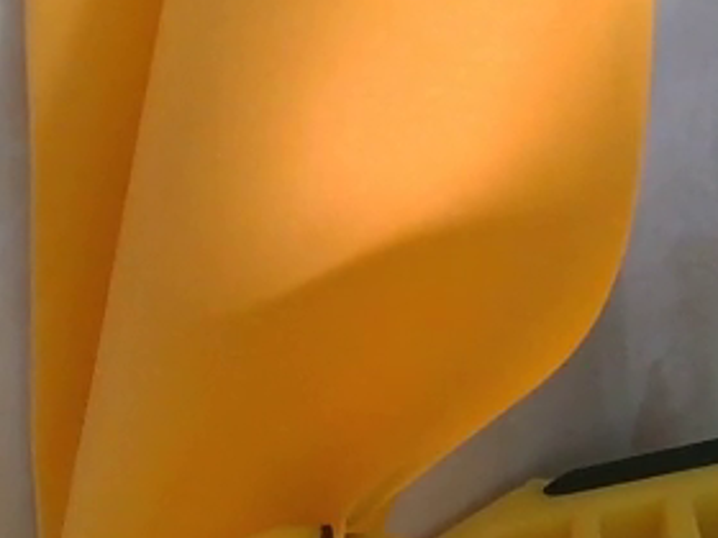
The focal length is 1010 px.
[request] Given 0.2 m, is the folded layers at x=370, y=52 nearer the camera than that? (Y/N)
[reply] Y.
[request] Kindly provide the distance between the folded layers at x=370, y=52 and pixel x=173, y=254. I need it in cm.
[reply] Around 2.3 cm.
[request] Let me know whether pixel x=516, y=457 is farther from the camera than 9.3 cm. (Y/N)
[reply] Y.
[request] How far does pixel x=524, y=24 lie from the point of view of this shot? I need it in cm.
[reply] Around 8.2 cm.
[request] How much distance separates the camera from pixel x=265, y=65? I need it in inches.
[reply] Around 3.1 in.
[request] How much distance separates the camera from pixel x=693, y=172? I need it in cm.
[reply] Around 14.9 cm.
